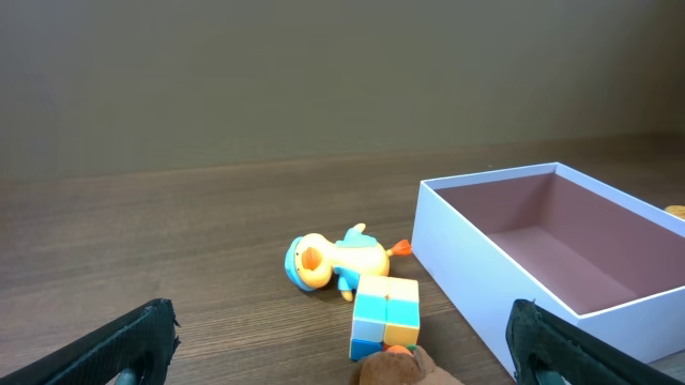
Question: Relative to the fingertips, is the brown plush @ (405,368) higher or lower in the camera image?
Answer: lower

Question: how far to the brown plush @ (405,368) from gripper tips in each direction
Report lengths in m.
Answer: right by 0.037 m, then down by 0.111 m, then forward by 0.068 m

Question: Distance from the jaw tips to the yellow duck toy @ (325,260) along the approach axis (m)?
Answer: 0.193 m

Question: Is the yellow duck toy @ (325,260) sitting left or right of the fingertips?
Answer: left

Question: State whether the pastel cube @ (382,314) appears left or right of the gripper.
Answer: right

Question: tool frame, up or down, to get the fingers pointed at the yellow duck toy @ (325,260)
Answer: down

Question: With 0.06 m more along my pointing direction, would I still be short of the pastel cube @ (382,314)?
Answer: yes

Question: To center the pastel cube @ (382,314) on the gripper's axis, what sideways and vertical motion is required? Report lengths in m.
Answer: right by 0.030 m, then down by 0.122 m

